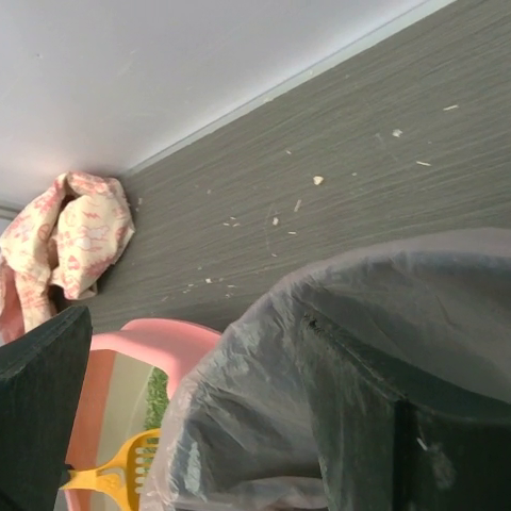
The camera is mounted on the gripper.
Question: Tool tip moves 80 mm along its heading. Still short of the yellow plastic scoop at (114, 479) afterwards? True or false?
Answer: false

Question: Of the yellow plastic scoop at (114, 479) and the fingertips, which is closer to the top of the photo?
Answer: the fingertips

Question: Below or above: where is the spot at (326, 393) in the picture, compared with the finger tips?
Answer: below

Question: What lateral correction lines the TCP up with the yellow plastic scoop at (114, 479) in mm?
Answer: left by 90 mm

